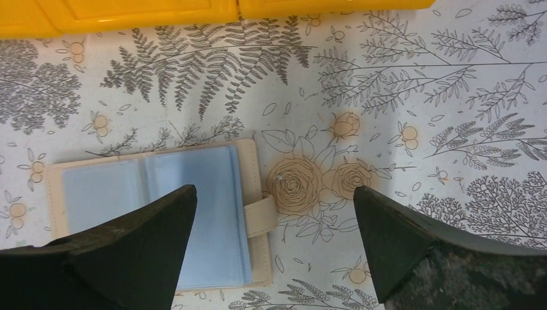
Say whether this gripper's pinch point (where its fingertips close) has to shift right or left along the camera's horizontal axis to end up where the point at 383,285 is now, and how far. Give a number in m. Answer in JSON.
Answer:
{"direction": "right", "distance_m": 0.044}

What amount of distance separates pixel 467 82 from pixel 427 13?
56 millimetres

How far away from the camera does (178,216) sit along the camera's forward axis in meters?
0.12

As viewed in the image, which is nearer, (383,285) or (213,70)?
(383,285)

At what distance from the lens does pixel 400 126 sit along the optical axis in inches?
7.67

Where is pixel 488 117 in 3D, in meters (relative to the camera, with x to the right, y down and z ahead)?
(0.147, -0.028, 0.191)

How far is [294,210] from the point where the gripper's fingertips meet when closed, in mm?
55

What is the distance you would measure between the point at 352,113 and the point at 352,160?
33 millimetres

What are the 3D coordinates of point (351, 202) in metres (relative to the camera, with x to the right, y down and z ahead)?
(0.053, 0.031, 0.196)

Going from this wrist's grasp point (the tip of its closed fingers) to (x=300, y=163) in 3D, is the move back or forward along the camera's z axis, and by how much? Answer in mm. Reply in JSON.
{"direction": "forward", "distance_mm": 49}

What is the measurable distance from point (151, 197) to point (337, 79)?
15.8 centimetres

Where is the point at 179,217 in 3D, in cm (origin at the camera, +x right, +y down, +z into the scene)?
(-4.3, 2.7, 12.5)

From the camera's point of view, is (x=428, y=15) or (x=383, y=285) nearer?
(x=383, y=285)

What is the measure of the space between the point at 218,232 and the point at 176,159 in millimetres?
58

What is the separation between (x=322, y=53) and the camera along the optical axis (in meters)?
0.20

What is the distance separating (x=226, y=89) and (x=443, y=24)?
0.16 metres

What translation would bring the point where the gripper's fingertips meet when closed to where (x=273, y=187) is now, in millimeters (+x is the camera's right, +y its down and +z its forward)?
(-1, 3, 50)

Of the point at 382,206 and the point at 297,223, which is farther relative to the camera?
the point at 297,223

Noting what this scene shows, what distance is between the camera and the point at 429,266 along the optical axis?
77 mm

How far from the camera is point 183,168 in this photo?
0.20 m

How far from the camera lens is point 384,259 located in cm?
10.9

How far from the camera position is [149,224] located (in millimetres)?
96

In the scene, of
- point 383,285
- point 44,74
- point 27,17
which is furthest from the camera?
point 44,74

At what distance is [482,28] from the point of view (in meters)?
0.19

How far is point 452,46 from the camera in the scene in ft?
0.63

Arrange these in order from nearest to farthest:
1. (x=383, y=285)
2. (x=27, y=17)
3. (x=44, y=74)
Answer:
(x=383, y=285) → (x=27, y=17) → (x=44, y=74)

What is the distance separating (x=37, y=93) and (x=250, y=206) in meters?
0.19
